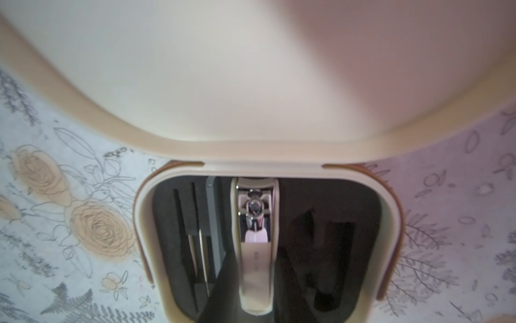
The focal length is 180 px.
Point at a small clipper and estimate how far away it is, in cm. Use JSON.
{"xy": [255, 194], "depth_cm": 8.0}
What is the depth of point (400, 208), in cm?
8.7
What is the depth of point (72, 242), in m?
0.111
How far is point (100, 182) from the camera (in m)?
0.095
